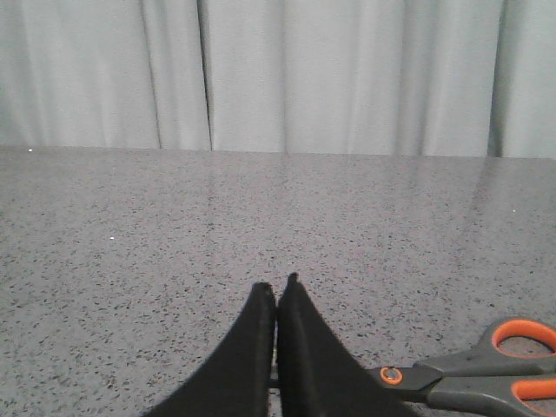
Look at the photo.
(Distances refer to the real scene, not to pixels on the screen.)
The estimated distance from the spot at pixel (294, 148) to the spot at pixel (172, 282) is 37.1 cm.
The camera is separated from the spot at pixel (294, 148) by 63.2 cm.
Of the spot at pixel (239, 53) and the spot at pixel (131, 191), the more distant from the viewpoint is the spot at pixel (239, 53).
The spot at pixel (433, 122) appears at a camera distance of 59.8 cm.
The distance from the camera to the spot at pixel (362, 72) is 55.9 cm.
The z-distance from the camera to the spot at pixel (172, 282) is 29.7 cm.
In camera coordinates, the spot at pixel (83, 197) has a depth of 43.5 cm.
